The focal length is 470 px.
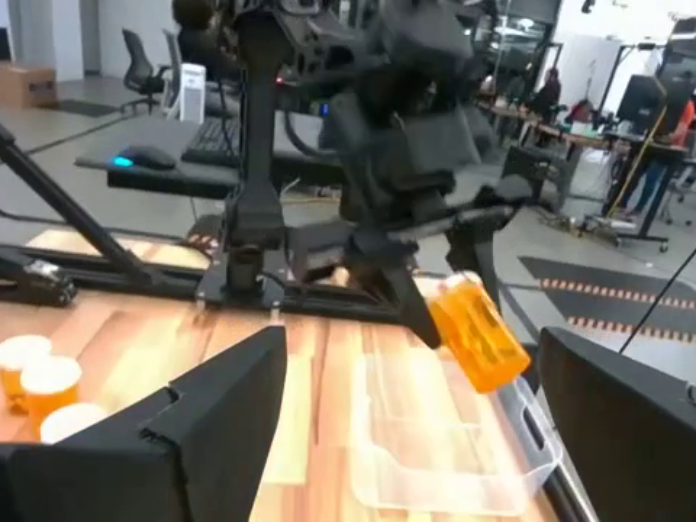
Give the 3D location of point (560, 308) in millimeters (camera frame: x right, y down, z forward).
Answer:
(1299, 288, 2789)

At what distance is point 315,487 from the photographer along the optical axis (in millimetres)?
448

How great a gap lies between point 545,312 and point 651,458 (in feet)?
9.420

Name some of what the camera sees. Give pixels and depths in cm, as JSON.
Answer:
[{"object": "held bottle", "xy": [479, 334], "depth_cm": 28.4}]

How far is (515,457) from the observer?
0.519 metres

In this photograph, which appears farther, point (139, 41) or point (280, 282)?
point (139, 41)

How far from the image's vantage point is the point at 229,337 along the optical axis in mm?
646

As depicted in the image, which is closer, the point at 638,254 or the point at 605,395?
the point at 605,395

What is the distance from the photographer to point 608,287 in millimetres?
3190

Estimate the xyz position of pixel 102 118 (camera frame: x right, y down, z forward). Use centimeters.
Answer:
(-263.9, -153.9, 519.6)

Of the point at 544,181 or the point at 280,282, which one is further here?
the point at 544,181

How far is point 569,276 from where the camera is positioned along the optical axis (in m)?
3.268

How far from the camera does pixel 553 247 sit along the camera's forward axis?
12.357 feet

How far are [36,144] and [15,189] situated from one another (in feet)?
4.143

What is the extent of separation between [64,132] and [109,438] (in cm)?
526.7

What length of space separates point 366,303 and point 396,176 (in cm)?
46.7

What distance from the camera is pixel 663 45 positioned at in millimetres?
4526

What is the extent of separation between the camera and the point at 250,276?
0.697 metres
